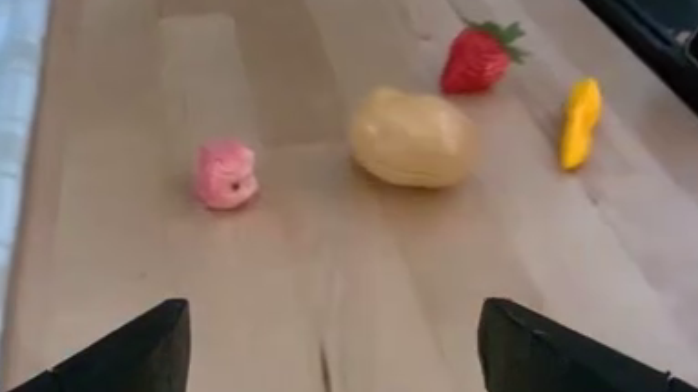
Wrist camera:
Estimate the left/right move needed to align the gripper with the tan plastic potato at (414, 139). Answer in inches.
Around 1.9 in right.

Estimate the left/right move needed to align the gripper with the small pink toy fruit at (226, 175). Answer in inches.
Around 1.1 in left.

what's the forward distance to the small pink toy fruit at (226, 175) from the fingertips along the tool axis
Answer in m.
About 0.140 m.

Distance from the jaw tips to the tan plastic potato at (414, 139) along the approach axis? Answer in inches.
Something like 5.7 in.

